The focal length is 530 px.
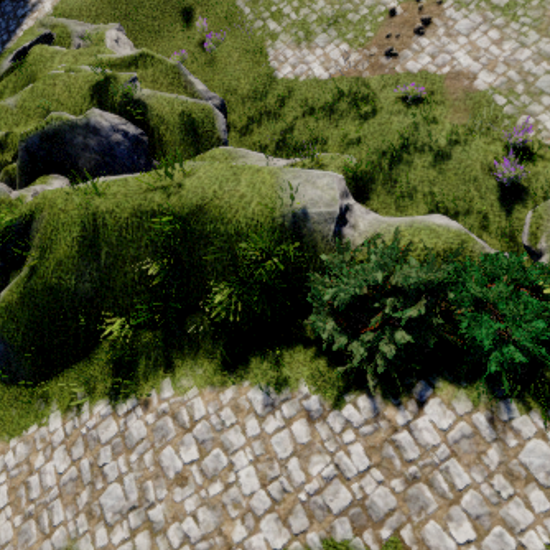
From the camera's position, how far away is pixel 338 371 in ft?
26.8

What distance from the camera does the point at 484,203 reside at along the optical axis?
34.4 ft

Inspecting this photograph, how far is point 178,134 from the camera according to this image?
13233 mm

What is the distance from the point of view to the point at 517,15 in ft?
39.5

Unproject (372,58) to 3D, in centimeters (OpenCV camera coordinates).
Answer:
(264, -584, 1332)

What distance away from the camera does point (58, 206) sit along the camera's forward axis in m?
10.3

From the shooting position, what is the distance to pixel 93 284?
979cm

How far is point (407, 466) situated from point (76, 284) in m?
6.32

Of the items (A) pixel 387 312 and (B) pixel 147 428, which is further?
(B) pixel 147 428

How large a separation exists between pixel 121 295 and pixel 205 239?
1896 millimetres

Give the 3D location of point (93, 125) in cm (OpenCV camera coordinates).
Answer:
(-438, -363, 1235)

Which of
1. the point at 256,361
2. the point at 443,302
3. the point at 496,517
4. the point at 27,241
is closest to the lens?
the point at 496,517

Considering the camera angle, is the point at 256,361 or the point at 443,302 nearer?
the point at 443,302

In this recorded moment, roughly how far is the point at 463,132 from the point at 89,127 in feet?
28.8

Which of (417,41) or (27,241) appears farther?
(417,41)

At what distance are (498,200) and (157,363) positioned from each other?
23.6 feet

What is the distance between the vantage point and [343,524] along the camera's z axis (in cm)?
783

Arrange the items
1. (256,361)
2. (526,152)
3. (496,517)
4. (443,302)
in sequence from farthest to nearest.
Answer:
(526,152)
(256,361)
(443,302)
(496,517)

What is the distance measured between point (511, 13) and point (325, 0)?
5.41 m

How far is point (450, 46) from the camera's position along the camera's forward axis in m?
12.5

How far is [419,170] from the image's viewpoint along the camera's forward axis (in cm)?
1129

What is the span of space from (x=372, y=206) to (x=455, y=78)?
405 cm

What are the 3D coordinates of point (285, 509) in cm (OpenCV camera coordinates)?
(16, 317, 804)
